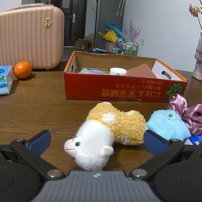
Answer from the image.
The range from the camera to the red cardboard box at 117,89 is 13.6 in.
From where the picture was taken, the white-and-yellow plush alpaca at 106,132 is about 8.0 in away.
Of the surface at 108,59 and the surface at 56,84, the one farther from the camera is the surface at 108,59.
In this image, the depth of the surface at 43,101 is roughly 13.2 in.
